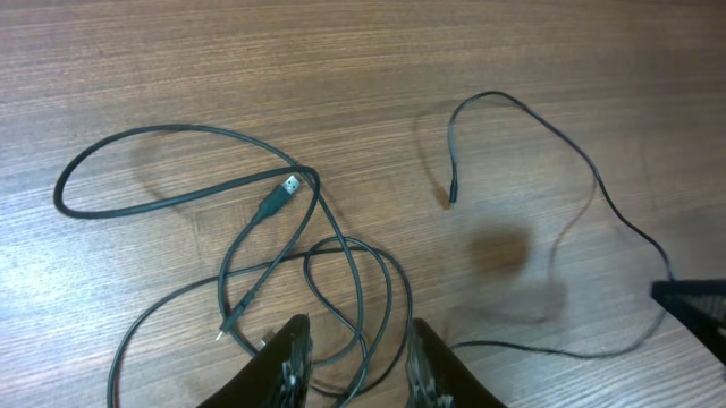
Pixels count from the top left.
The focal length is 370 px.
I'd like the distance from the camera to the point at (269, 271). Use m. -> It's about 0.295 meters away.
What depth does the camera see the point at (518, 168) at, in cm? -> The depth is 37.5 centimeters.
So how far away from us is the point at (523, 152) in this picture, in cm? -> I'd estimate 37.9 centimeters.
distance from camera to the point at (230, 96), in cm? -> Approximately 31.1 centimeters.
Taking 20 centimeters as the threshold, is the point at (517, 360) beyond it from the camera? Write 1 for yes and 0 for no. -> 1
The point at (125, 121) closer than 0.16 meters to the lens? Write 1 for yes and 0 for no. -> 0
